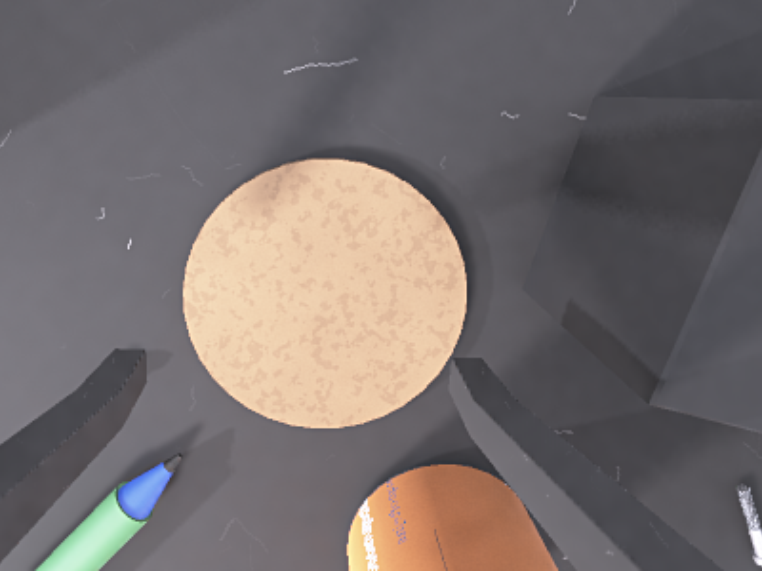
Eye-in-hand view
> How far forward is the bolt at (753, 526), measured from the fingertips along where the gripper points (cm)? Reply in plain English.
The approach-axis offset between the TCP and the bolt at (753, 526) is 3.9 cm.
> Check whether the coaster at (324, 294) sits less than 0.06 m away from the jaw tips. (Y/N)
Y
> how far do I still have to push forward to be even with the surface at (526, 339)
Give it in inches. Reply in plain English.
The approach depth from the fingertips to the surface at (526, 339) is about 1.7 in.
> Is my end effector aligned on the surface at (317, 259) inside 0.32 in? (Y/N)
N
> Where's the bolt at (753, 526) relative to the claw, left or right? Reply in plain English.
The bolt at (753, 526) lies to the gripper's right.
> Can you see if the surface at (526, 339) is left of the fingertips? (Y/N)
N
